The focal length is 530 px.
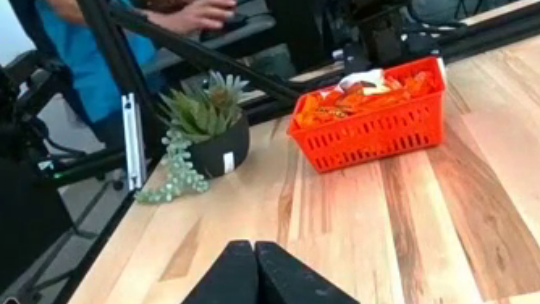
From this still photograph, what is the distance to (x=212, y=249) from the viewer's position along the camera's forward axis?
0.496 metres

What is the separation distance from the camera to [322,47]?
3.992 feet

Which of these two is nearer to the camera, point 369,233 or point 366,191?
point 369,233

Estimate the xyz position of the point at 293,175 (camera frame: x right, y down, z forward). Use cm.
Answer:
(2.4, 2.6, 57.9)

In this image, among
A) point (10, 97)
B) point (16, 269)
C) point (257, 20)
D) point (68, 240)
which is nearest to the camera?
point (10, 97)

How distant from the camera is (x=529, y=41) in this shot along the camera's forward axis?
689 mm

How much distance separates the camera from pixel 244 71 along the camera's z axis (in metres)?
0.752

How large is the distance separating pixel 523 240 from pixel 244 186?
30.4 cm

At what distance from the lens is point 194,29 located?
1.256m

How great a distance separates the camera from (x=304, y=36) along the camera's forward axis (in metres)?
1.213

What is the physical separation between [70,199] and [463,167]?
2.852 meters

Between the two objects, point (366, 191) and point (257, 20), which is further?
point (257, 20)

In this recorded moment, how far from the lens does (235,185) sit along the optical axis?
24.07 inches

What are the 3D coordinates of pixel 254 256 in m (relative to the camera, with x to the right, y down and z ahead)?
(-0.003, 0.019, 0.097)

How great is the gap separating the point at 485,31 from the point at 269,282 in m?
0.736

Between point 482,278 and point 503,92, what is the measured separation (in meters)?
0.295

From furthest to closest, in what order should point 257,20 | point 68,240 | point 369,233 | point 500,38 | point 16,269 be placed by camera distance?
point 68,240
point 16,269
point 257,20
point 500,38
point 369,233

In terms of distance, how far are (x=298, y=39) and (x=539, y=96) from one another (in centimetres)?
73.2

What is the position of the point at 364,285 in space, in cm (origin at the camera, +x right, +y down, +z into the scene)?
(6.5, 9.4, 37.6)

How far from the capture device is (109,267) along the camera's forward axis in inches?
21.01

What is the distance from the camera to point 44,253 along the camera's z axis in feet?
8.874

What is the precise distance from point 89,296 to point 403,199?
30.7cm

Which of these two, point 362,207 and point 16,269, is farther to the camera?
point 16,269
